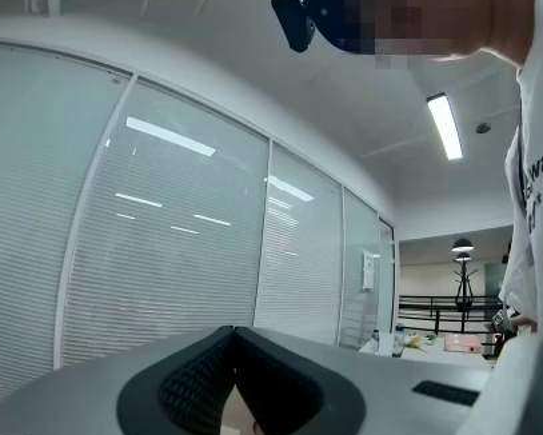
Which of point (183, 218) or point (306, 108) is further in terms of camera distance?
point (306, 108)

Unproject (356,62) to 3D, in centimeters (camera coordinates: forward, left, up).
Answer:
(211.5, -110.6, 189.3)

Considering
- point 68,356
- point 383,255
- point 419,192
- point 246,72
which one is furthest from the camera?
point 419,192

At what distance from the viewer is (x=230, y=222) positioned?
1265 millimetres

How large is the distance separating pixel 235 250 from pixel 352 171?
7.204 feet

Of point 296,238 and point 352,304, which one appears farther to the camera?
point 352,304

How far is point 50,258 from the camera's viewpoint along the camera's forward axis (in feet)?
1.844

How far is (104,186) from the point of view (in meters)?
0.788

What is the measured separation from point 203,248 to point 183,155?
1.912 feet

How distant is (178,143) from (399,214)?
4.150 m

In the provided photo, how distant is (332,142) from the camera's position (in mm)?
2513

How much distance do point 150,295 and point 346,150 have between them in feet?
9.303

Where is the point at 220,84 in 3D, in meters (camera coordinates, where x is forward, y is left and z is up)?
(1.430, 0.372, 1.079)

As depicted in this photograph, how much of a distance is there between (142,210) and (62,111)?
28.92 inches

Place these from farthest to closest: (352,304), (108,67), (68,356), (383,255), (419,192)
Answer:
1. (419,192)
2. (383,255)
3. (352,304)
4. (108,67)
5. (68,356)

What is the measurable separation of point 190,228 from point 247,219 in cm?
41.8

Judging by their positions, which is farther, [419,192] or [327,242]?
[419,192]

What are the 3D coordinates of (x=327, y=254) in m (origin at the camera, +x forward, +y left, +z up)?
(1.956, -0.553, -0.354)

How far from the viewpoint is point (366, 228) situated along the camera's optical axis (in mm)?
2714

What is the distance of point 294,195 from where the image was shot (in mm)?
1755

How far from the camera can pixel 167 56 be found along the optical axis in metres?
1.138

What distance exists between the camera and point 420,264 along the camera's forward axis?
11.886 feet

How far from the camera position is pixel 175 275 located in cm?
96.4
